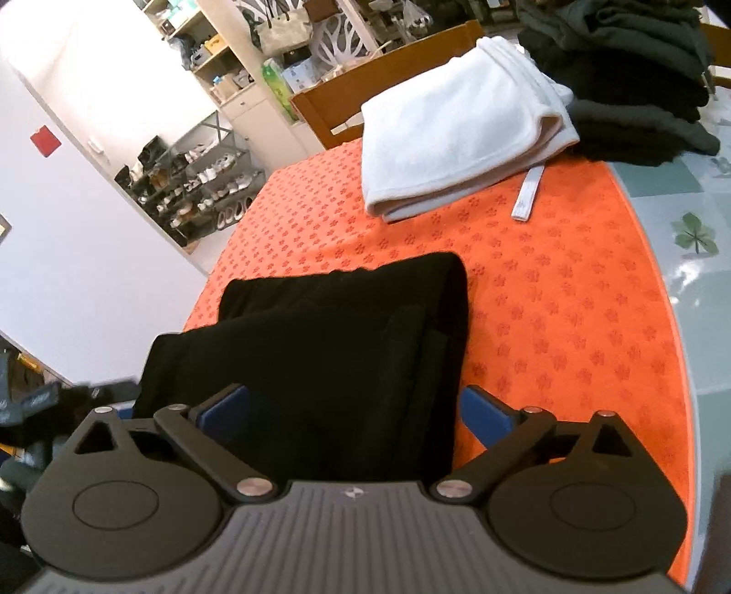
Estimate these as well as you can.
[request] Say which is more distant from the camera: the spot at pixel <299, 85> or the spot at pixel <513, 235>.
[reply] the spot at pixel <299, 85>
[request] Say which is more distant from the camera: the spot at pixel <294, 201> or the spot at pixel <492, 49>.
[reply] the spot at pixel <294, 201>
[request] Say which is more distant from the camera: the spot at pixel <561, 144> or the spot at pixel <422, 304>.
[reply] the spot at pixel <561, 144>
[request] What is the depth value of the spot at pixel <459, 433>?
[reply] approx. 0.211 meters
[request] Length of the straight line joining the spot at pixel <422, 304> and the spot at pixel <294, 201>?
[reply] approx. 0.385 meters
[request] How far apart are the spot at pixel <561, 144> and the spot at pixel <513, 235> in real space, point to point?
[reply] approx. 0.126 meters
[request] Not the pixel distance, the real one: how far is the spot at pixel <492, 49> from the spot at pixel <459, 433>?
[reply] approx. 0.467 meters
